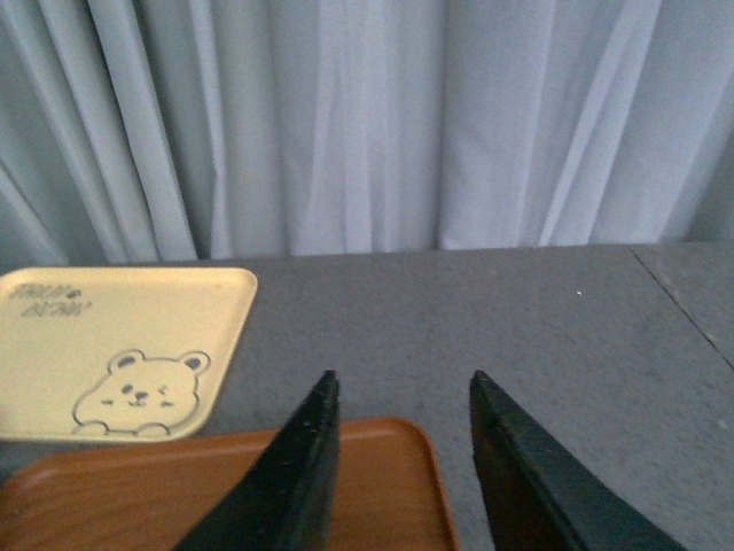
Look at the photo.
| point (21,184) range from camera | 50.9 centimeters. |
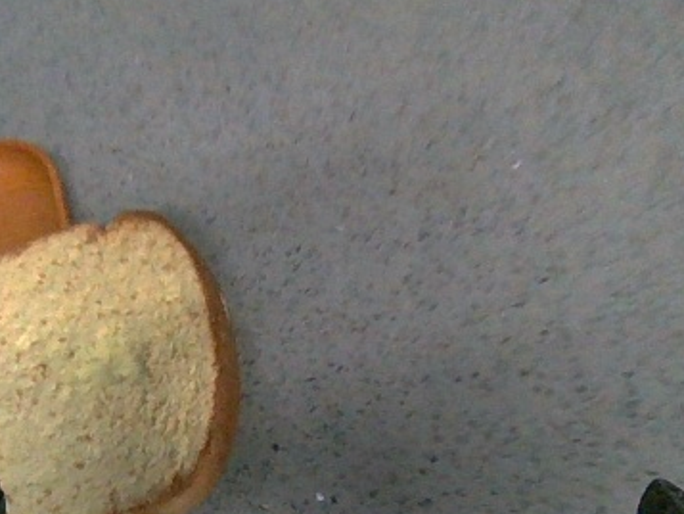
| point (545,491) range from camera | 23.1 centimeters. |
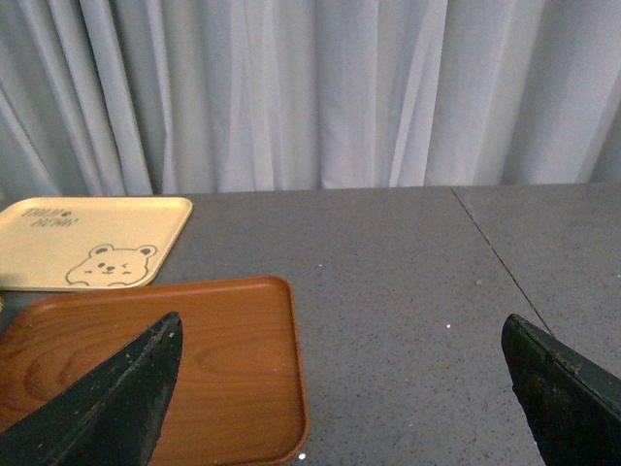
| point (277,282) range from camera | 47.1 centimeters. |
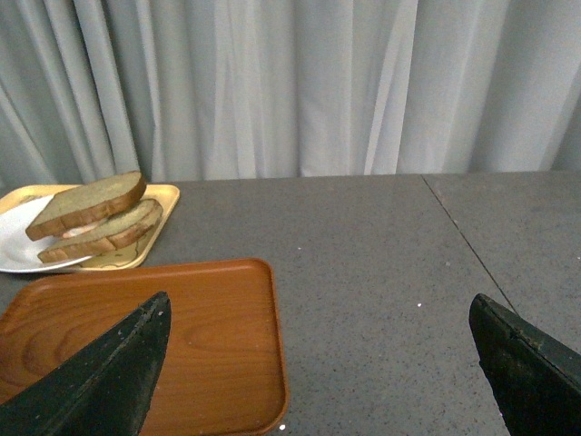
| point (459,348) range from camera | 37.1 centimeters. |
